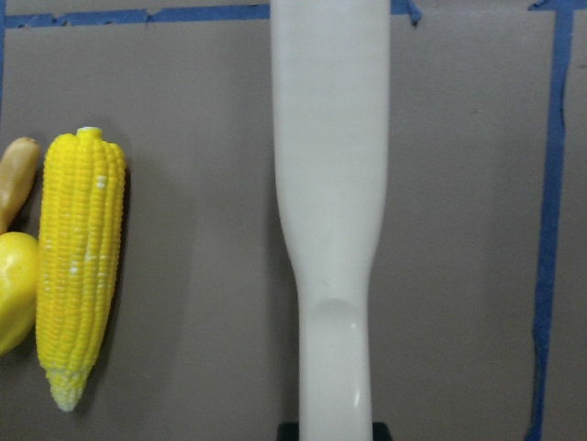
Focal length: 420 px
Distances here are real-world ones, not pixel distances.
The segment joining the point at 392,329 and the point at 297,232 has a length of 5.3 inches.
Out of the point at 392,329 and the point at 297,232, closest to the camera is the point at 297,232.
Measured from the camera, the point at 136,162 is 11.9 inches away.
Depth-wise, of the point at 357,248 and the point at 238,72, the nearer is the point at 357,248.
In camera coordinates, the point at 203,68 has a depth of 11.5 inches.
The point at 206,309 has a depth from the camera of 11.5 inches.
